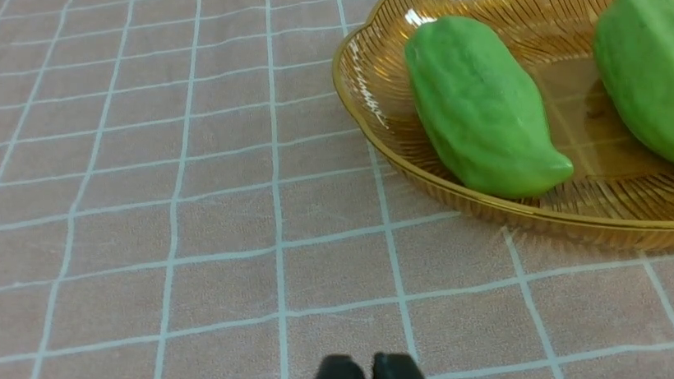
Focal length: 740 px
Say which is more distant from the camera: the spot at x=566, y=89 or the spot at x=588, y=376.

Between the spot at x=566, y=89 and the spot at x=588, y=376, the more distant from the lens is the spot at x=566, y=89.

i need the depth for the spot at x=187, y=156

The distance between the lens and the spot at x=187, y=156 is 38.0 centimetres.

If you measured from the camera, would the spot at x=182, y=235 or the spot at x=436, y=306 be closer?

Of the spot at x=182, y=235 and the spot at x=436, y=306, nearest the camera position is the spot at x=436, y=306.

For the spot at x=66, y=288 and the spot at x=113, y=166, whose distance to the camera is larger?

Of the pair the spot at x=66, y=288 and the spot at x=113, y=166, the one farther out is the spot at x=113, y=166.

